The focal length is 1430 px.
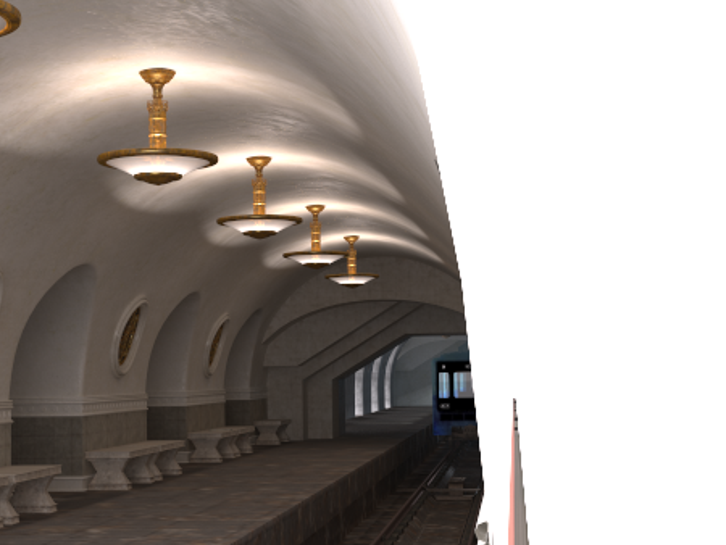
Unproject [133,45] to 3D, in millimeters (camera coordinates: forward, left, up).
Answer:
(11018, 1779, 1753)

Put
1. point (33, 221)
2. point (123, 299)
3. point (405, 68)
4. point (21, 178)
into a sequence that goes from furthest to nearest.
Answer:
point (123, 299)
point (33, 221)
point (21, 178)
point (405, 68)

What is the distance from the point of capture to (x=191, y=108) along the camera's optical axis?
13594mm

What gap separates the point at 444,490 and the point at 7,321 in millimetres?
15536

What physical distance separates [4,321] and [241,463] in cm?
925

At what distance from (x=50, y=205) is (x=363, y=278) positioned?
11666mm

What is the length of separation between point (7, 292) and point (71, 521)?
8.42ft

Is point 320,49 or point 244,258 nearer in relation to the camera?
point 320,49

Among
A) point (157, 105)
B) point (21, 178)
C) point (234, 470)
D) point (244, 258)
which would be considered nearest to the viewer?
point (157, 105)

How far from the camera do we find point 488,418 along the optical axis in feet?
8.23

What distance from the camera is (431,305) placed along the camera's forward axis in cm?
3327

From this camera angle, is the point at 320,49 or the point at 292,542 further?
the point at 292,542

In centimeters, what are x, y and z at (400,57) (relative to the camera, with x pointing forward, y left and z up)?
(475, -12, 71)

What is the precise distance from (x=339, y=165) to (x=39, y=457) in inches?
229

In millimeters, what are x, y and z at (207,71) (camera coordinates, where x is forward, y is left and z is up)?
(11899, 1300, 1675)

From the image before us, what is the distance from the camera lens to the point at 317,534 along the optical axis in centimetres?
1885

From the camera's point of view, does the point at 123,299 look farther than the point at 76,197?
Yes

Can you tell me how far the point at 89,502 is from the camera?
55.2 ft

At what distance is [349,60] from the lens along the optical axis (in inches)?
318

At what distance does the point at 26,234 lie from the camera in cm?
1483

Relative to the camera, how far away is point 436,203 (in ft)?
42.1

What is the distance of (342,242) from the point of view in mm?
27335

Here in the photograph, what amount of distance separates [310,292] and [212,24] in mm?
21281
